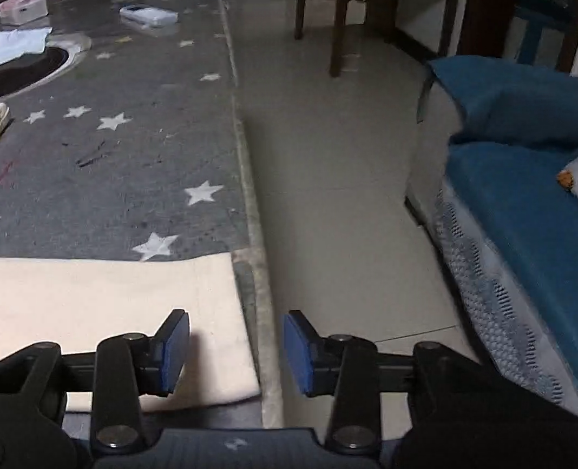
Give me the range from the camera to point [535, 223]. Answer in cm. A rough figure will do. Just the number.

77

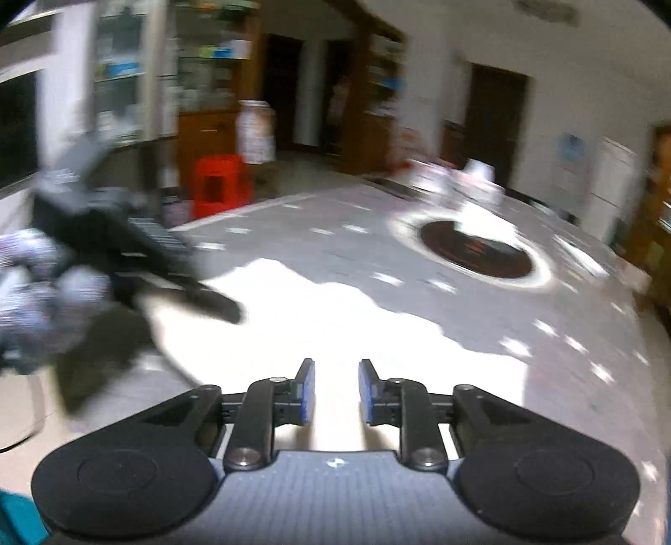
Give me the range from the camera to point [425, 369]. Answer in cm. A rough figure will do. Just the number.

24

